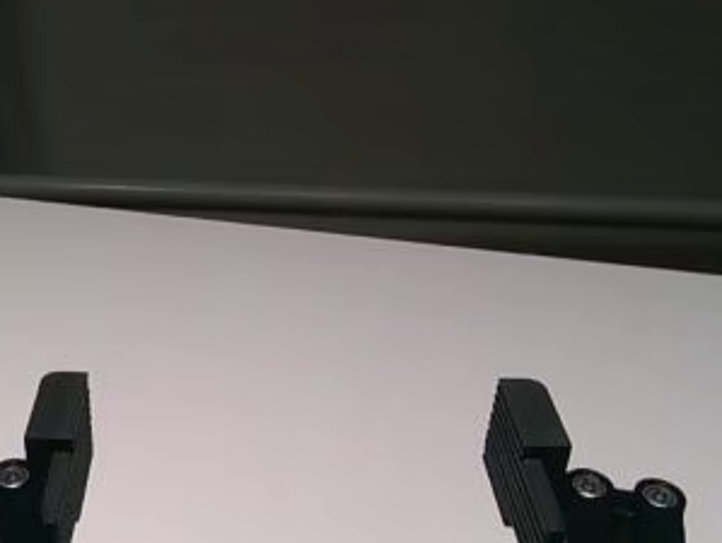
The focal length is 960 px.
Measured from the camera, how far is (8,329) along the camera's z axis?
0.380 meters

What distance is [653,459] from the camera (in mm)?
341

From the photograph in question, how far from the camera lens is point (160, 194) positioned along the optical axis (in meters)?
0.790

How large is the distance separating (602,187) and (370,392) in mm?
688

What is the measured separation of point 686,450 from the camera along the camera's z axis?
0.347 meters

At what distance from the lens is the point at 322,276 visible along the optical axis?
43.5cm

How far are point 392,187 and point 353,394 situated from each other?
64.2 cm

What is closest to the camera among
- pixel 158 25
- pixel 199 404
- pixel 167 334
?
pixel 199 404

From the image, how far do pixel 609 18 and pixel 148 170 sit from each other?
46.5 cm

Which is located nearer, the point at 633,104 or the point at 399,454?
the point at 399,454

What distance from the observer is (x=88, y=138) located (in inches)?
37.45

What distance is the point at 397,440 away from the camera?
339mm

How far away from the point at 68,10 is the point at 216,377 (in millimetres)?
636

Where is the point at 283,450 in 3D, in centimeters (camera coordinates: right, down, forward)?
(-2.7, 6.2, 33.0)

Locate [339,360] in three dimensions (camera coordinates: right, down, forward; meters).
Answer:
(-0.009, 0.035, 0.379)

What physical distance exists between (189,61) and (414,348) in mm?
603

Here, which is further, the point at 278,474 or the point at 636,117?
the point at 636,117

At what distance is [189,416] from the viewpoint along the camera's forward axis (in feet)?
1.120

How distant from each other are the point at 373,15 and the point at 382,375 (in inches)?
23.26

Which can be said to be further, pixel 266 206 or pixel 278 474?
pixel 266 206

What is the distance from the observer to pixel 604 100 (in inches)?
37.26

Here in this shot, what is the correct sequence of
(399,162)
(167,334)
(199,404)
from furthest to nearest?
(399,162) > (167,334) > (199,404)

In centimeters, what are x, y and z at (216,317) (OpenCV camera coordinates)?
(-6.2, 1.9, 39.9)
